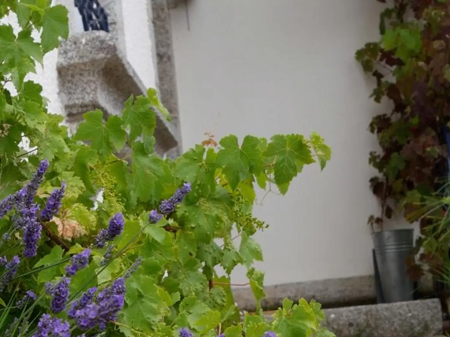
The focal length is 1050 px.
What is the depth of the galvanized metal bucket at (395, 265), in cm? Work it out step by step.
Edge pixels: (392, 229), (396, 302)
Physical size ≈ 38.1 cm
Apparent size = √((396 − 392)² + (302 − 229)²) = 73 px
Distance from the camera = focal length × physical size / apparent size = 1050 × 38.1 / 73 = 548.0 cm
